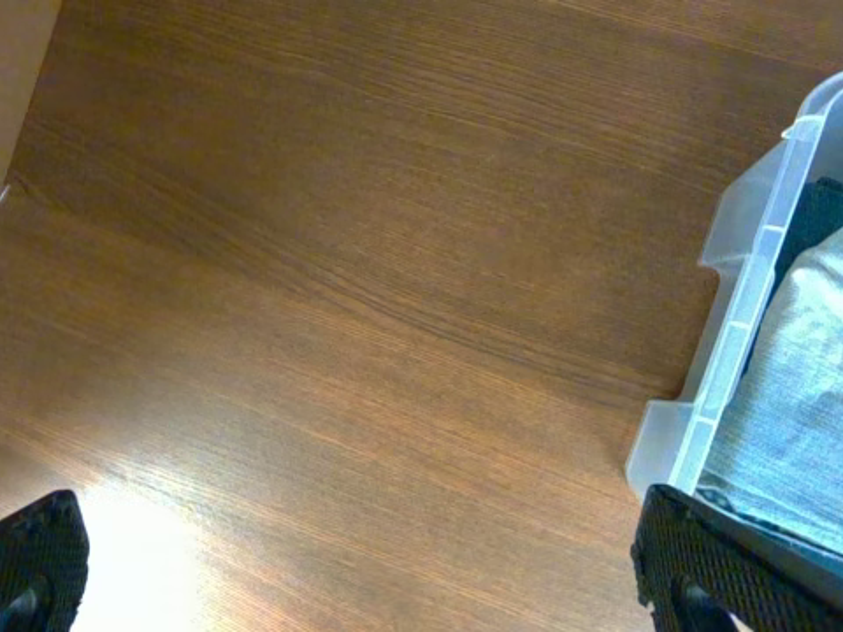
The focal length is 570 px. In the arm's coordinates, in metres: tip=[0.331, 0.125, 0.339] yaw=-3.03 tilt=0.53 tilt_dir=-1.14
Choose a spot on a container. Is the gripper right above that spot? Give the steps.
Container: pixel (733, 334)
Spot straight below the gripper: (448, 383)
Error right in the picture ≈ 0.153 m
Error up in the picture ≈ 0.036 m
Picture right, in the arm's axes = (cos(yaw), sin(yaw)) = (cos(-3.03), sin(-3.03)) = (-0.994, -0.111)
Picture up, in the arm's axes = (-sin(yaw), cos(yaw)) = (0.111, -0.994)
Move = error right * picture right + error up * picture up = 0.153 * (-0.994, -0.111) + 0.036 * (0.111, -0.994) = (-0.148, -0.053) m
New position = tip + move = (0.331, 0.125) + (-0.148, -0.053) = (0.183, 0.072) m
Length of the move = sqrt((-0.148)^2 + (-0.053)^2) = 0.157 m
Lined up (within 0.02 m)? 0.157 >= 0.02, so no
